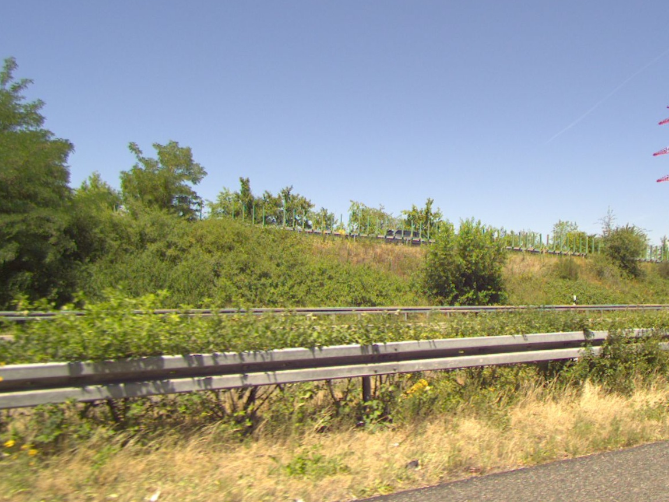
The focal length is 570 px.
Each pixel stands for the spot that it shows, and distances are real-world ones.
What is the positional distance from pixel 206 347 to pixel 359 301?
25.9m

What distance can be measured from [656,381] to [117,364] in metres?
6.44

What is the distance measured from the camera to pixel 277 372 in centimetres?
515

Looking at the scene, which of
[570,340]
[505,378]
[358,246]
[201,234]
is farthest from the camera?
[358,246]

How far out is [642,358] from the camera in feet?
24.2

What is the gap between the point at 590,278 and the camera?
40.6 metres

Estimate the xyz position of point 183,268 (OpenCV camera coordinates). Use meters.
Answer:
(-7.10, 0.82, 27.81)

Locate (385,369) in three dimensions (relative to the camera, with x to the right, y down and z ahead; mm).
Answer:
(507, 1118, 5594)

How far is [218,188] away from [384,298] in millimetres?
19886

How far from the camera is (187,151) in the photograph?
3427 centimetres

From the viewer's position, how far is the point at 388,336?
5936 mm

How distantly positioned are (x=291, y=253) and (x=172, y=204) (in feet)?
27.5

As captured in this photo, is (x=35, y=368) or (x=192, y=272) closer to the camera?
(x=35, y=368)

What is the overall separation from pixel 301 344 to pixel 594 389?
3867 millimetres

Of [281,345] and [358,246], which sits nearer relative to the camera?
[281,345]

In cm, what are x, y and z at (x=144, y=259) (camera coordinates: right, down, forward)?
(-835, 36, 2601)

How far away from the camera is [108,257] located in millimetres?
27652

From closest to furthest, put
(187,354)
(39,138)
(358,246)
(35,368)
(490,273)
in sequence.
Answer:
(35,368), (187,354), (39,138), (490,273), (358,246)

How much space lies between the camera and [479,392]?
19.6ft

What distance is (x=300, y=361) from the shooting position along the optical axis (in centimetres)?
529

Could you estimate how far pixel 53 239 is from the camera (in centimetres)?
2627

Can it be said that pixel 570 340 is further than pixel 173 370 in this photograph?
Yes

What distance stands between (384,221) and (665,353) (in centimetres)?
4342
